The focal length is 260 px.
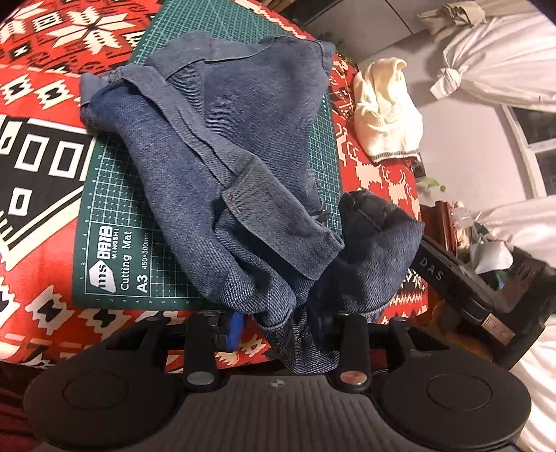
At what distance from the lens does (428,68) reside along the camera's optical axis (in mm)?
1165

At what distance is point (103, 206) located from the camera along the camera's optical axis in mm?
160

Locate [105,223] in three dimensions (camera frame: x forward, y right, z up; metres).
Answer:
(0.161, -0.128, 0.014)

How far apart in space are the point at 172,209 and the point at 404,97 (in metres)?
0.56

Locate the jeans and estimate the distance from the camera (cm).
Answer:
(229, 167), 15.9 cm

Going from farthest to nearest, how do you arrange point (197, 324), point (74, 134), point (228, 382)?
point (74, 134) > point (197, 324) > point (228, 382)

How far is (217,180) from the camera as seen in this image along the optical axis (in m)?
0.16

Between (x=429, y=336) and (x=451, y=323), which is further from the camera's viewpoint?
(x=451, y=323)

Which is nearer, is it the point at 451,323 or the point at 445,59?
the point at 451,323

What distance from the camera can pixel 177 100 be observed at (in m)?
0.16

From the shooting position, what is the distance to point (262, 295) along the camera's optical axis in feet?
0.48

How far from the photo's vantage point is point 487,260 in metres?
0.65

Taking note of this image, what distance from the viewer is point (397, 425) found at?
42 mm

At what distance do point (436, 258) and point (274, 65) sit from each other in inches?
9.11

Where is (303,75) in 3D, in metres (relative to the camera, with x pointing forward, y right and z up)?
(0.208, 0.023, 0.158)

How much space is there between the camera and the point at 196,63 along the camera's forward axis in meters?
0.17

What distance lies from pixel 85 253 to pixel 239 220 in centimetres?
11.7

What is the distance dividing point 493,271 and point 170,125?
93.6 cm
